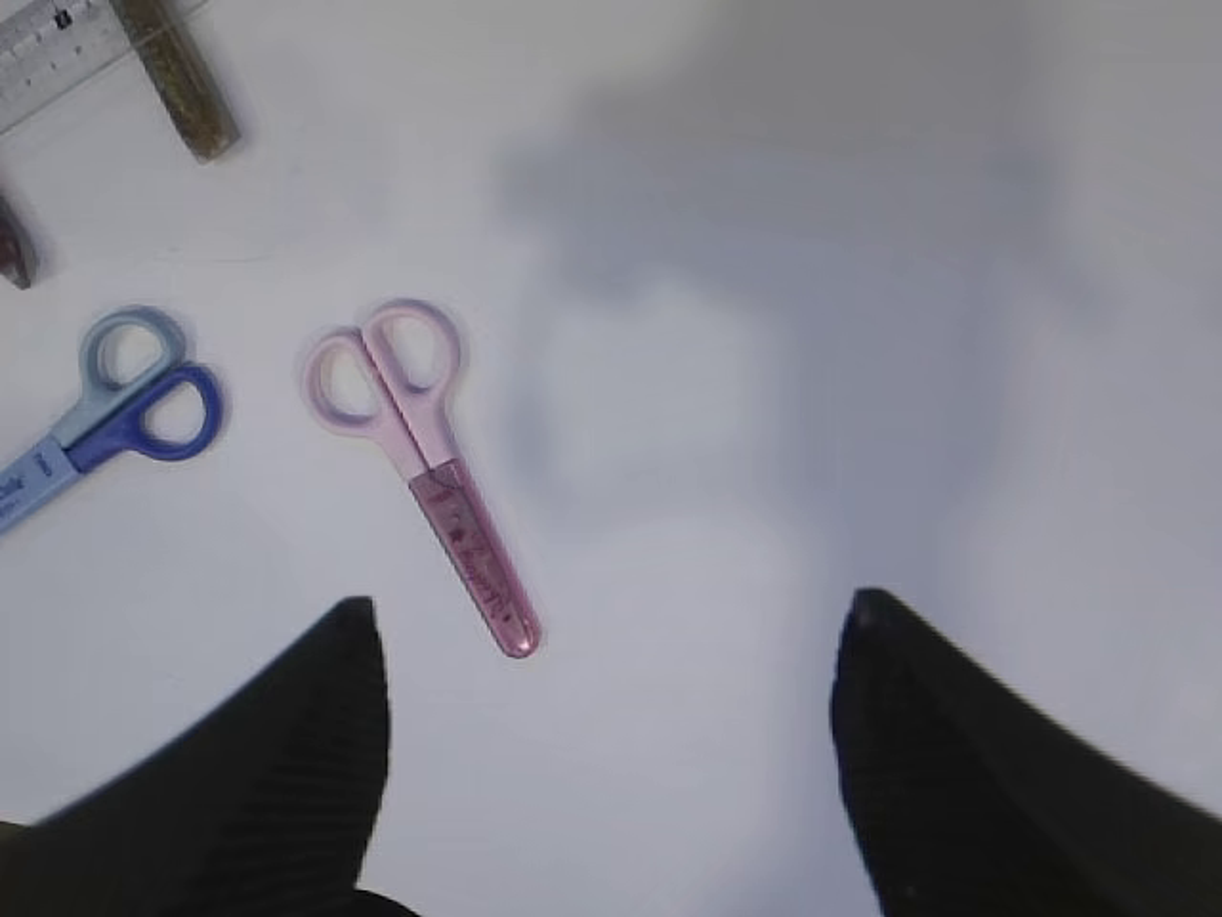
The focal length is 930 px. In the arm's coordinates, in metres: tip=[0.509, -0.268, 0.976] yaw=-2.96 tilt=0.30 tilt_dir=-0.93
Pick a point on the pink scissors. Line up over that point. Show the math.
Pink scissors: pixel (409, 425)
Where the gripper would land: (671, 411)
Gap right in the picture ~ -0.086 m
Gap up in the picture ~ -0.007 m
Picture right, in the arm's axes = (cos(yaw), sin(yaw)) = (cos(-2.96), sin(-2.96)) = (-0.984, -0.181)
Picture up, in the arm's axes = (-sin(yaw), cos(yaw)) = (0.181, -0.984)
Move = gap right * picture right + gap up * picture up = -0.086 * (-0.984, -0.181) + (-0.007) * (0.181, -0.984) = (0.083, 0.022) m
New position = tip + move = (0.509, -0.268) + (0.083, 0.022) = (0.592, -0.246) m
Length of the move = sqrt(0.083**2 + 0.022**2) = 0.086 m
Lined up to begin with (within 0.02 m)? 0.086 >= 0.02, so no
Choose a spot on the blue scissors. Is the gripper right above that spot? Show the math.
Blue scissors: pixel (104, 425)
Where the gripper would land: (671, 411)
Gap right in the picture ~ -0.190 m
Gap up in the picture ~ -0.008 m
Picture right, in the arm's axes = (cos(yaw), sin(yaw)) = (cos(-2.96), sin(-2.96)) = (-0.984, -0.181)
Picture up, in the arm's axes = (-sin(yaw), cos(yaw)) = (0.181, -0.984)
Move = gap right * picture right + gap up * picture up = -0.190 * (-0.984, -0.181) + (-0.008) * (0.181, -0.984) = (0.186, 0.042) m
New position = tip + move = (0.509, -0.268) + (0.186, 0.042) = (0.695, -0.226) m
Length of the move = sqrt(0.186**2 + 0.042**2) = 0.191 m
Lined up (within 0.02 m)? 0.191 >= 0.02, so no
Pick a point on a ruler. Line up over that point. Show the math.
Ruler: pixel (58, 42)
Where the gripper would land: (671, 411)
Gap right in the picture ~ -0.203 m
Gap up in the picture ~ 0.117 m
Picture right, in the arm's axes = (cos(yaw), sin(yaw)) = (cos(-2.96), sin(-2.96)) = (-0.984, -0.181)
Picture up, in the arm's axes = (-sin(yaw), cos(yaw)) = (0.181, -0.984)
Move = gap right * picture right + gap up * picture up = -0.203 * (-0.984, -0.181) + 0.117 * (0.181, -0.984) = (0.221, -0.078) m
New position = tip + move = (0.509, -0.268) + (0.221, -0.078) = (0.730, -0.346) m
Length of the move = sqrt(0.221**2 + (-0.078)**2) = 0.234 m
Lined up to begin with (within 0.02 m)? 0.234 >= 0.02, so no
